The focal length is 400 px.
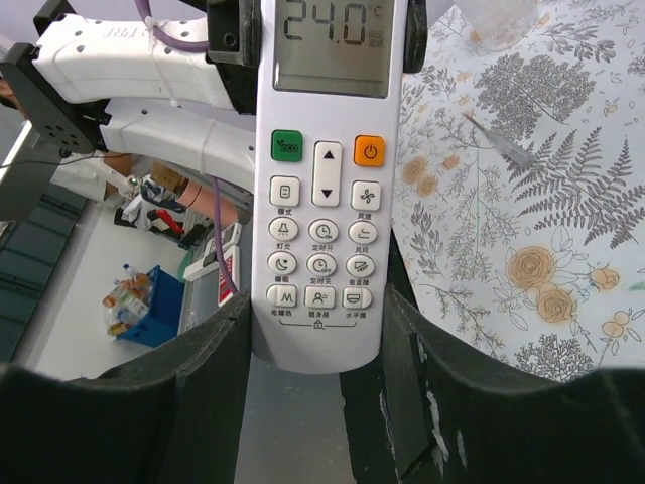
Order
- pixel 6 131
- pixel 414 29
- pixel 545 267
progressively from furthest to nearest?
pixel 6 131 > pixel 545 267 > pixel 414 29

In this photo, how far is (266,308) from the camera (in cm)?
13.4

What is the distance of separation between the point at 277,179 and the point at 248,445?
50.0 centimetres

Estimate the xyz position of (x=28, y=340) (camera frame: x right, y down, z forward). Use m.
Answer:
(-1.498, 0.478, 1.994)

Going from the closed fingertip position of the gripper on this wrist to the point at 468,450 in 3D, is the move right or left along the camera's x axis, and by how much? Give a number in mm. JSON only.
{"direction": "right", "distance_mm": 24}

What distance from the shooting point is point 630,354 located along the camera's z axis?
263mm

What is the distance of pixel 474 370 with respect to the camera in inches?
2.94

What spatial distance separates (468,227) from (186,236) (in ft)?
2.748

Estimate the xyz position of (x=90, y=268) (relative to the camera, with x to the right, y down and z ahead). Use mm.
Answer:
(-1365, 131, 2304)

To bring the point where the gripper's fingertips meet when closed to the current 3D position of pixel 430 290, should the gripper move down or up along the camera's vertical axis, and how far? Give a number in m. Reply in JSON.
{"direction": "down", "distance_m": 0.027}

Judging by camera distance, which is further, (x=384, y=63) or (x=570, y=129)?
(x=570, y=129)

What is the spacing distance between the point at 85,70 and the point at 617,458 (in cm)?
42.5

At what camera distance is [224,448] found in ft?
0.307

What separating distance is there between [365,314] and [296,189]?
0.049 m

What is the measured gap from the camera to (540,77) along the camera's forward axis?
42.1 centimetres

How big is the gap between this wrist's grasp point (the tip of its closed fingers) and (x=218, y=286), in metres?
0.701

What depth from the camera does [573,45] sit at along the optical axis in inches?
15.98

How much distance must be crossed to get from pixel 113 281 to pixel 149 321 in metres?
0.429

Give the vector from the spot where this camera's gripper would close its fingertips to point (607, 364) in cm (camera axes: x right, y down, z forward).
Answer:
(19.8, 6.2, 12.1)

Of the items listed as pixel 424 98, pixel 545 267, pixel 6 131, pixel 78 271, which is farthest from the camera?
pixel 78 271

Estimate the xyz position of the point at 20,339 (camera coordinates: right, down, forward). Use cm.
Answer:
(-152.5, 46.8, 197.5)

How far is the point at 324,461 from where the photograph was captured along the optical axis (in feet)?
1.375

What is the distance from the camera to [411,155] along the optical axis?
52.7cm

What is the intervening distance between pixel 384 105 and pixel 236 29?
93mm

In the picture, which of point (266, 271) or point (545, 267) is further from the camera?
point (545, 267)

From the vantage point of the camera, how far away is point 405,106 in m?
0.588

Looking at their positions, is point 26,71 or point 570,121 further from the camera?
point 570,121
